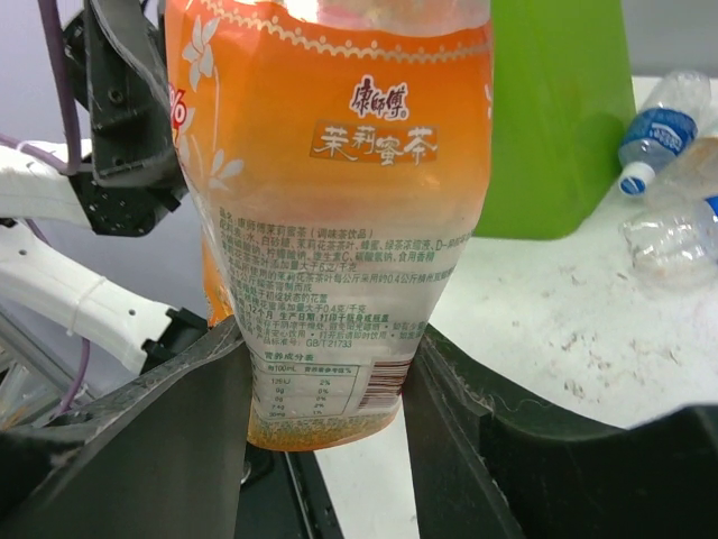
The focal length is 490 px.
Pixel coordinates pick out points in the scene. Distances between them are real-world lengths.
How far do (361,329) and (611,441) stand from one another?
7.1 centimetres

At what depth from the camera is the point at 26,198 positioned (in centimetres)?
37.7

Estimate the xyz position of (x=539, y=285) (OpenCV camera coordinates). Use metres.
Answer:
(0.191, 0.017, 0.525)

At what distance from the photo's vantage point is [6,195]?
1.256 ft

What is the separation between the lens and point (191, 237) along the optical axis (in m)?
0.75

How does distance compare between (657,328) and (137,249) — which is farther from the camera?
(137,249)

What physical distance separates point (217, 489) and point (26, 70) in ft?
2.29

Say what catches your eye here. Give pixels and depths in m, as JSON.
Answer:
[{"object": "bottle", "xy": [337, 168], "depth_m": 0.083}]

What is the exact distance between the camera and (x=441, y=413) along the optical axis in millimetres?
92

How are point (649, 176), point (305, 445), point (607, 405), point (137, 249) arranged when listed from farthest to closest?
point (137, 249) > point (649, 176) > point (607, 405) > point (305, 445)

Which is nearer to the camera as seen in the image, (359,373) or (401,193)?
(401,193)

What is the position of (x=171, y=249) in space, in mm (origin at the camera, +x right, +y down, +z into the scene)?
(-295, -31, 751)

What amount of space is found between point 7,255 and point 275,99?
1.638 ft

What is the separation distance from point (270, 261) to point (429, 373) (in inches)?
1.63

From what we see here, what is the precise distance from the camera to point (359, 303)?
10.5 centimetres

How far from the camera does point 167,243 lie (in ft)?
2.45

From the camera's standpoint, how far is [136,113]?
20.6cm

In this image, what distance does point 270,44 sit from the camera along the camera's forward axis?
72 millimetres
